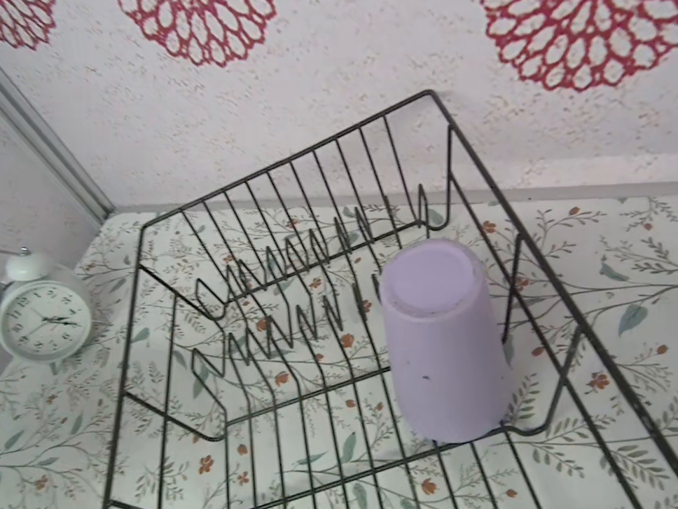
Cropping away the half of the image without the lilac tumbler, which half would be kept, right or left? Right.
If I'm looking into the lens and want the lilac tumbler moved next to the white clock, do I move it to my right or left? Right.
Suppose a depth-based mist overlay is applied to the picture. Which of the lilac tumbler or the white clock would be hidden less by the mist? The lilac tumbler.
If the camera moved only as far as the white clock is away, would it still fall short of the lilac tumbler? No.
